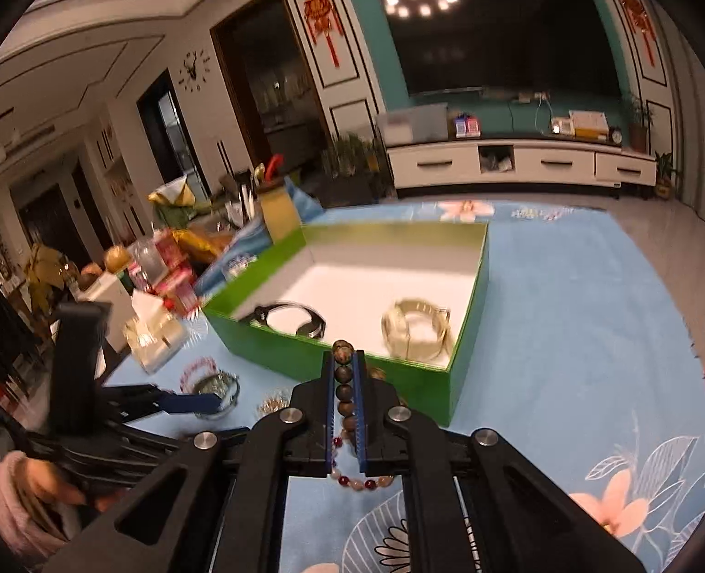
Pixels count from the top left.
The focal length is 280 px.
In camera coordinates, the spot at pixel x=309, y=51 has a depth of 164 cm.
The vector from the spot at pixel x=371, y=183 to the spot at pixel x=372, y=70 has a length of 91 cm.
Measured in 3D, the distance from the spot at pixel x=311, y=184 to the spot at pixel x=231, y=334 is 312 cm.
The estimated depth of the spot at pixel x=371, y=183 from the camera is 182 cm.
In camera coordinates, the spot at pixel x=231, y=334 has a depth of 28 cm.
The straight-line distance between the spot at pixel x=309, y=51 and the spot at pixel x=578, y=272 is 237 cm.
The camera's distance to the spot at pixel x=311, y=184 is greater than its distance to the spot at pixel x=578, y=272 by 285 cm.
